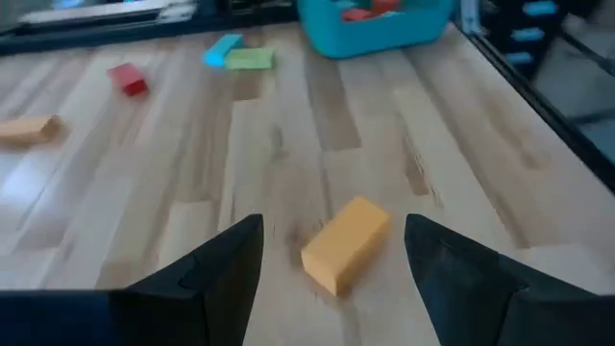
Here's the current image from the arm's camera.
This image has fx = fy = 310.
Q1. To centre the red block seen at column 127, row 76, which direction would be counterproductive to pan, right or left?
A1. Right

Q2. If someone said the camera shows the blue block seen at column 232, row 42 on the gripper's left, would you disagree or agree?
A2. Agree

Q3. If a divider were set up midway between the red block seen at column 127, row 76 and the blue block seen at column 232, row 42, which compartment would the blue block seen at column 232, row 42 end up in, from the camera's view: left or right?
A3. Right

